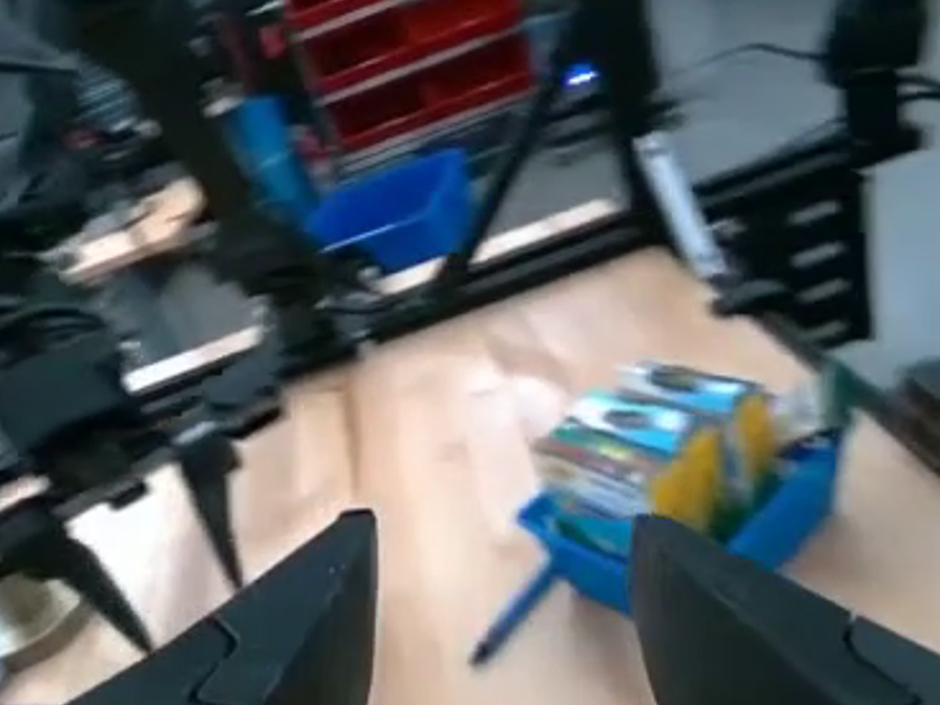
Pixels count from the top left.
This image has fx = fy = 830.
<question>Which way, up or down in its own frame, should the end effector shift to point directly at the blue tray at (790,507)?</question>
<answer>In the end effector's frame, the vertical direction toward the blue tray at (790,507) is down.</answer>
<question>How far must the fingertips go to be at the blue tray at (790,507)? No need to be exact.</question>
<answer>The fingertips are 342 millimetres from the blue tray at (790,507).</answer>
